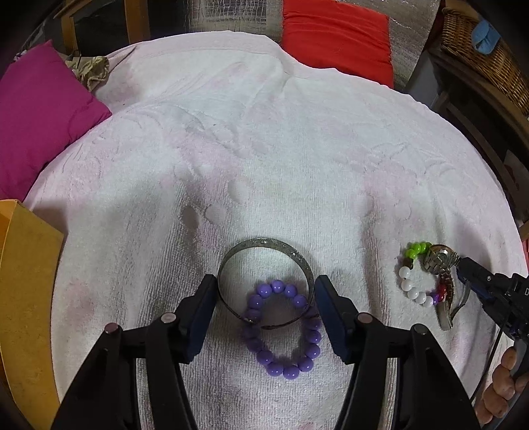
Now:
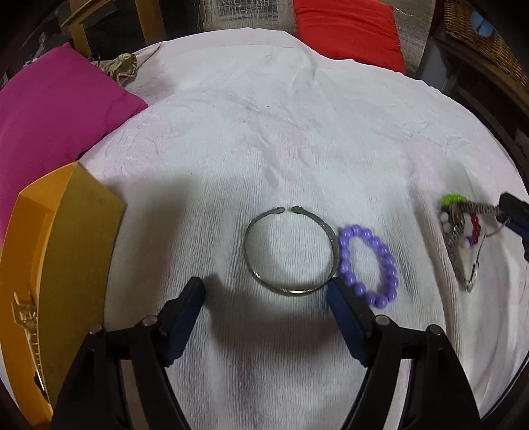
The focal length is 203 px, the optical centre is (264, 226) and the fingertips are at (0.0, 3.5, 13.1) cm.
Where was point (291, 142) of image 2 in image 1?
[223, 173]
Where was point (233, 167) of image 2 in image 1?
[155, 204]
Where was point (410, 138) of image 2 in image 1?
[378, 166]
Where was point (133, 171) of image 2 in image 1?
[76, 196]
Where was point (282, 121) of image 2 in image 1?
[220, 147]
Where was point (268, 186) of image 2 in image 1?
[184, 230]
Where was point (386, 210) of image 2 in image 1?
[326, 261]
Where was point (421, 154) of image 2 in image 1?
[386, 188]
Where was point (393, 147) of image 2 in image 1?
[352, 179]
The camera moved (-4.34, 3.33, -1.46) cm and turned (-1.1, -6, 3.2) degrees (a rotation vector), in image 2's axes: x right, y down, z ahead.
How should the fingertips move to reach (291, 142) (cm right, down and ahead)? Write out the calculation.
Match in image 1: (223, 173)
Lens distortion: too large to triangulate
Depth by eye ~ 17.6 cm
Right of the camera ~ 2.6 cm
Down from the camera ~ -7.9 cm
From the fingertips = (right, down, depth) - fingertips = (2.6, -7.9, 17.6) - (0.0, 3.5, 13.1) = (2.6, -11.4, 4.5) cm
If I closed now, would that point be between the fingertips? no
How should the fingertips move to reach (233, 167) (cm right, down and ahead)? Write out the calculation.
Match in image 1: (155, 204)
Lens distortion: too large to triangulate
Depth by eye ~ 16.1 cm
Right of the camera = (x - centre x) * depth / focal length = (233 - 264) * 16.1 / 203 = -2.5 cm
Down from the camera = (y - centre y) * depth / focal length = (167 - 226) * 16.1 / 203 = -4.7 cm
From the fingertips = (right, down, depth) - fingertips = (-2.5, -4.7, 16.1) - (0.0, 3.5, 13.1) = (-2.5, -8.2, 3.0) cm
If I closed now, would that point be between the fingertips? no
